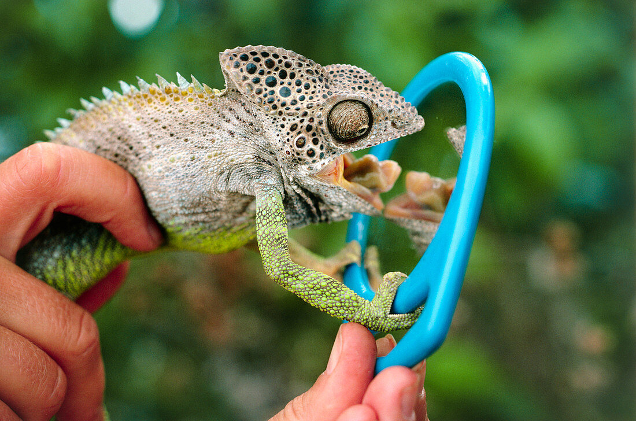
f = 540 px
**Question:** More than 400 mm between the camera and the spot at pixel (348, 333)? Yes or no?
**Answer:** no

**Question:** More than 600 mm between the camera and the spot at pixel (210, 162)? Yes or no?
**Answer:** no

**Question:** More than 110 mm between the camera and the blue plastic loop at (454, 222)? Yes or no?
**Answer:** yes

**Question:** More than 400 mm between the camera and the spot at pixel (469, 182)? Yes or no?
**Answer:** no

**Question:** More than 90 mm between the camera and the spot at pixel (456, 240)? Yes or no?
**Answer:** yes

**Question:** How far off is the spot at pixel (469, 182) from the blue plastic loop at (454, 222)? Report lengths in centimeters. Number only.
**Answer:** 1.4

